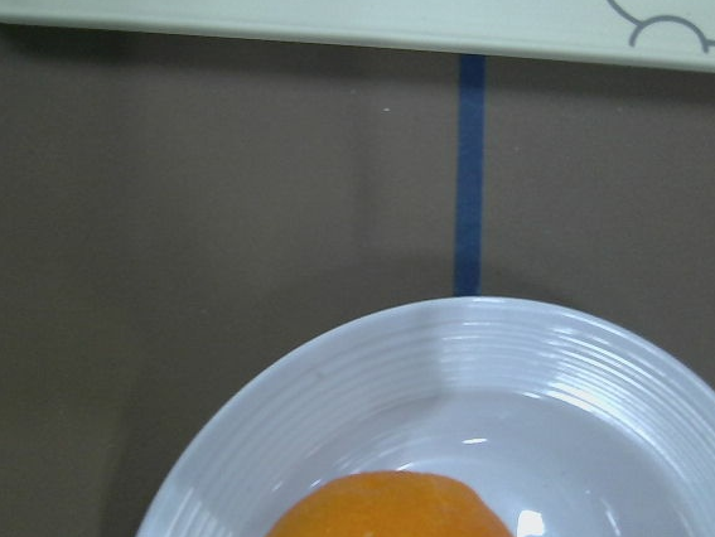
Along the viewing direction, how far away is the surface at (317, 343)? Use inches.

7.4 in.

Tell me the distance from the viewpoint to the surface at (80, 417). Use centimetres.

21.0 cm.

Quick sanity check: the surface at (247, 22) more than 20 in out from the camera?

No.

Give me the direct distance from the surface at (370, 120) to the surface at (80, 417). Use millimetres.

153 mm.

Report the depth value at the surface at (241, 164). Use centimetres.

21.7 cm.

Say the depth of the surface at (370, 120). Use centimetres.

22.1 cm.

